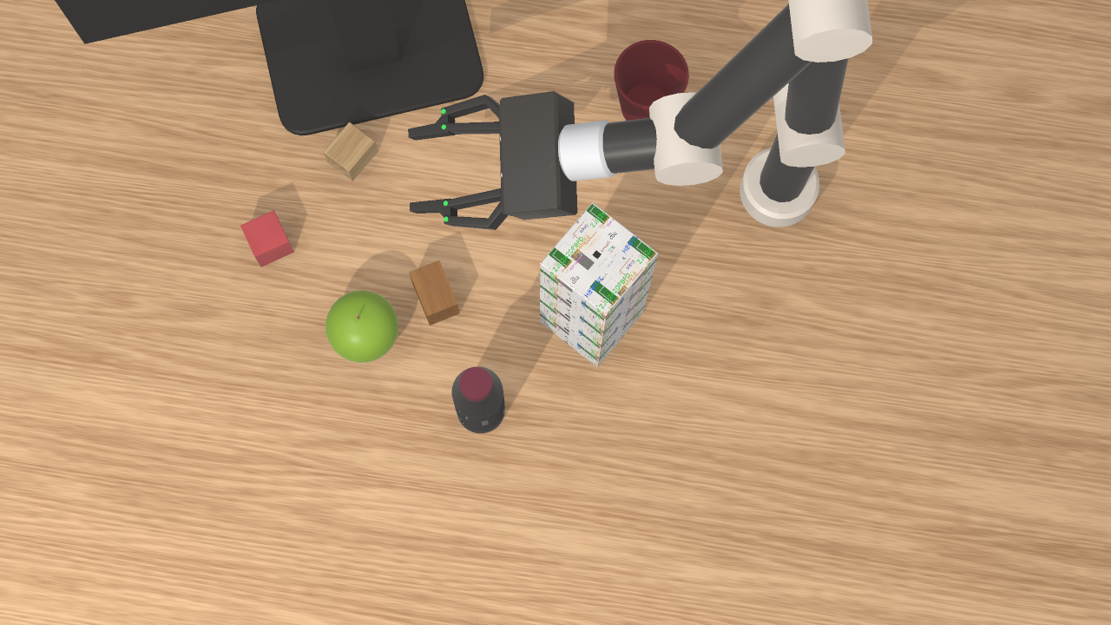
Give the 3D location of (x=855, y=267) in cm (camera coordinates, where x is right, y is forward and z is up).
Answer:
(30.9, 154.9, 4.6)

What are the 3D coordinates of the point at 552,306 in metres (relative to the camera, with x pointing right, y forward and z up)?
(-0.003, 1.435, 0.005)

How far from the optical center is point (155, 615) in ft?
4.77

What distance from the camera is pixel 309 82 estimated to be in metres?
1.58

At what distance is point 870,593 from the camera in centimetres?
146.5

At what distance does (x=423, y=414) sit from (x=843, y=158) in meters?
0.51

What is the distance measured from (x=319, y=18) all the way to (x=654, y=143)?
0.47 m

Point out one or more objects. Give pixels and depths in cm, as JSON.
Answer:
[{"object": "block", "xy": [351, 151], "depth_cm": 154.3}, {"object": "bottle", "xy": [478, 399], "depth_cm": 138.5}]

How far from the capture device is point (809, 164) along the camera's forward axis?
4.581 feet

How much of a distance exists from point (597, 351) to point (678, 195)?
0.694 ft

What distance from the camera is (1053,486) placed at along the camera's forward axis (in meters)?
1.49

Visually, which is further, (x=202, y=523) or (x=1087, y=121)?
(x=1087, y=121)

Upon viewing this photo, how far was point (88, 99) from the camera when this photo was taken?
1588 millimetres

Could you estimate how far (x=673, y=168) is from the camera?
1.31 m

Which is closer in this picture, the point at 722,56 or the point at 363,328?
the point at 363,328

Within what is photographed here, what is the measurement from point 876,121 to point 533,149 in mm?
429

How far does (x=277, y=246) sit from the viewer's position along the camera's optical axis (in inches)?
59.49
